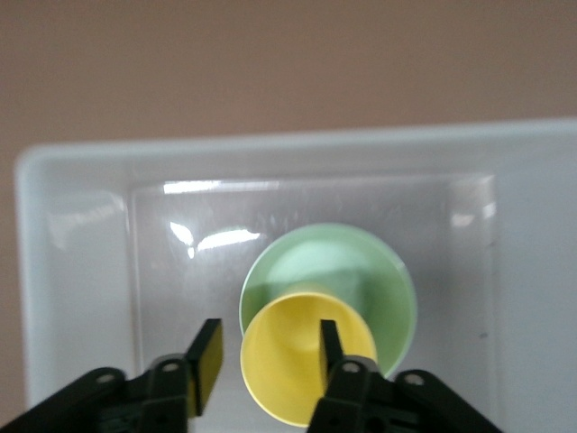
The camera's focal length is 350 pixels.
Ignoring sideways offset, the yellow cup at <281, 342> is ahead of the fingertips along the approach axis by 93 mm.
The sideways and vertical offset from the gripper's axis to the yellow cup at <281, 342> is 3 mm to the right and 37 mm down.
